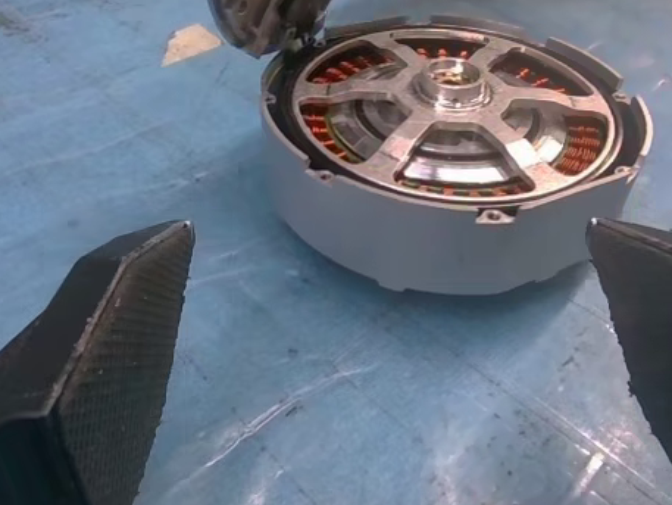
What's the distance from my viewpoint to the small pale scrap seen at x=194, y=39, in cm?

24.4

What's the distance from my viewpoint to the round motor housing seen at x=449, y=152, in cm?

13.0

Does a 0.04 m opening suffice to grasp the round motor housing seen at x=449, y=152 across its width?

no

